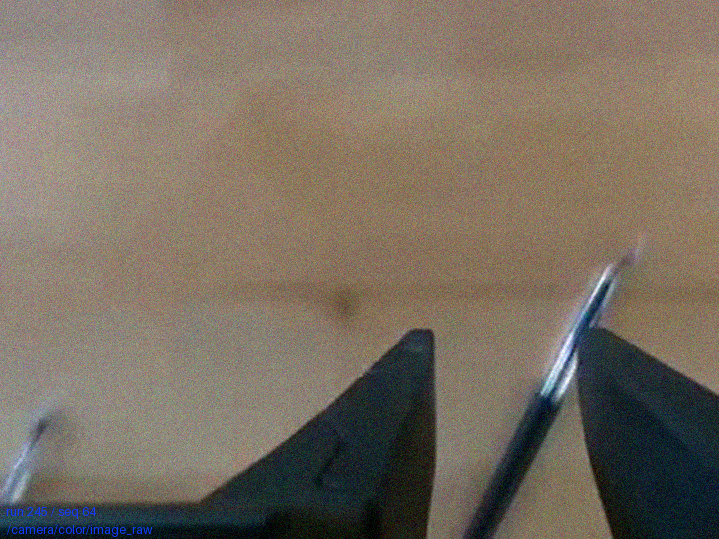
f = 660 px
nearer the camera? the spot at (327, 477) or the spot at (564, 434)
The spot at (327, 477).
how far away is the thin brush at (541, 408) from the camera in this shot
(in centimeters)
~15.5 cm.
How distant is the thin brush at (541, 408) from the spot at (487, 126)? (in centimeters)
~6.8 cm.
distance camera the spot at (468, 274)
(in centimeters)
~14.9 cm.
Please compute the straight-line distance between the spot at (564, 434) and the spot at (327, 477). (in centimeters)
~11.0 cm.
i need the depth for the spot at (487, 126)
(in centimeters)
~13.7 cm.
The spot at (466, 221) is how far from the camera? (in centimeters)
~14.5 cm.
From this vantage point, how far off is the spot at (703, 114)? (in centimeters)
~12.6 cm.
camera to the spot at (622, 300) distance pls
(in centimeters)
~14.3 cm.
